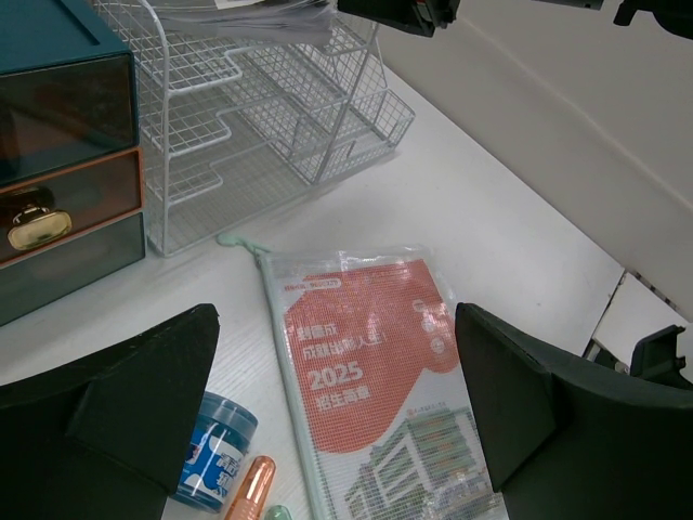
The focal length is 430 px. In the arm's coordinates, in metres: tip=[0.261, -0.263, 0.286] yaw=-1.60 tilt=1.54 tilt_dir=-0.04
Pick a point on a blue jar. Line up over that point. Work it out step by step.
Blue jar: pixel (224, 427)
Where the gripper would land: (240, 471)
Error right in the picture ≈ -0.021 m
Error up in the picture ≈ 0.019 m
Picture right, in the arm's axes = (cos(yaw), sin(yaw)) = (cos(-1.60), sin(-1.60)) = (-0.029, -1.000)
Picture up, in the arm's axes = (-sin(yaw), cos(yaw)) = (1.000, -0.029)
Move = error right × picture right + error up × picture up = -0.021 × (-0.029, -1.000) + 0.019 × (1.000, -0.029) = (0.020, 0.020) m
Target = tip + move = (0.261, -0.263) + (0.020, 0.020) = (0.281, -0.243) m
Length of the move = √(0.020² + 0.020²) = 0.028 m
Already lined up (within 0.02 m)? 0.028 ≥ 0.02, so no
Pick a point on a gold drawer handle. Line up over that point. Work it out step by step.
Gold drawer handle: pixel (39, 226)
Where the gripper would land: (240, 471)
Error right in the picture ≈ -0.171 m
Error up in the picture ≈ 0.119 m
Picture right, in the arm's axes = (cos(yaw), sin(yaw)) = (cos(-1.60), sin(-1.60)) = (-0.029, -1.000)
Picture up, in the arm's axes = (-sin(yaw), cos(yaw)) = (1.000, -0.029)
Move = error right × picture right + error up × picture up = -0.171 × (-0.029, -1.000) + 0.119 × (1.000, -0.029) = (0.124, 0.168) m
Target = tip + move = (0.261, -0.263) + (0.124, 0.168) = (0.385, -0.095) m
Length of the move = √(0.124² + 0.168²) = 0.209 m
Already lined up (within 0.02 m)? 0.209 ≥ 0.02, so no
